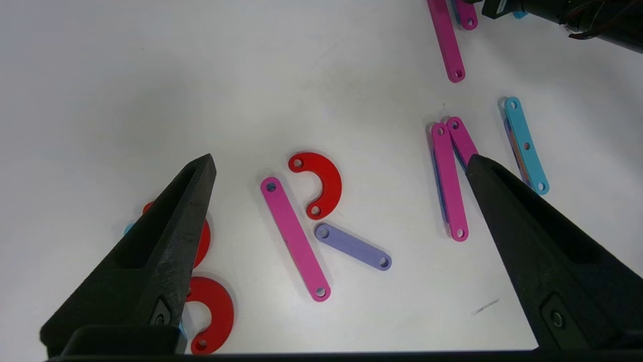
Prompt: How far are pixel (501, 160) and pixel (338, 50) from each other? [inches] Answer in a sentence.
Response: Pixel (338, 50) lies at a distance from pixel (501, 160) of about 9 in.

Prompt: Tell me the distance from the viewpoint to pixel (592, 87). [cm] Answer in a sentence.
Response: The camera is separated from pixel (592, 87) by 41 cm.

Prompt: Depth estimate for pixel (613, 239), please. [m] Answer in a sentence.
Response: The z-distance from the camera to pixel (613, 239) is 0.41 m.

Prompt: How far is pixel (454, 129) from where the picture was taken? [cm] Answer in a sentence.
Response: The distance from the camera to pixel (454, 129) is 35 cm.

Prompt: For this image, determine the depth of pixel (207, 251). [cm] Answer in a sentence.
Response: Looking through the camera, pixel (207, 251) is about 30 cm away.

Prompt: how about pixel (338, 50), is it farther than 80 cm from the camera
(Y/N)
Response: N

